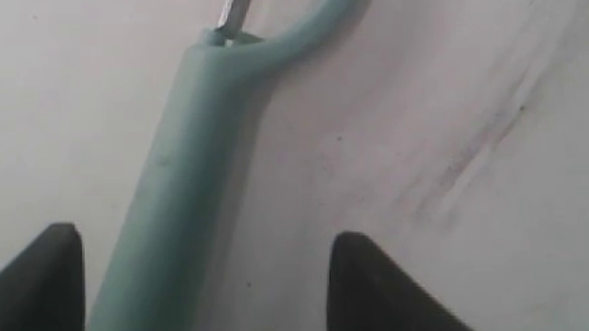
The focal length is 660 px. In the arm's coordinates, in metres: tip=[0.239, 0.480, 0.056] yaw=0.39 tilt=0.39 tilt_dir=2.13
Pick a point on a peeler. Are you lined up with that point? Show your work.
Peeler: pixel (179, 214)
Going straight down, the gripper lands at: (212, 244)
Gap right in the picture: about -0.008 m
Gap up in the picture: about 0.008 m
Picture right, in the arm's axes = (cos(yaw), sin(yaw)) = (cos(0.39), sin(0.39)) = (0.925, 0.380)
Picture up, in the arm's axes = (-sin(yaw), cos(yaw)) = (-0.380, 0.925)
Move = gap right * picture right + gap up * picture up = -0.008 * (0.925, 0.380) + 0.008 * (-0.380, 0.925) = (-0.010, 0.004) m
Goal = tip + move = (0.239, 0.480) + (-0.010, 0.004) = (0.229, 0.484) m
Length of the move = sqrt((-0.010)^2 + 0.004^2) = 0.011 m
Lined up (within 0.02 m)? 0.011 < 0.02, so yes
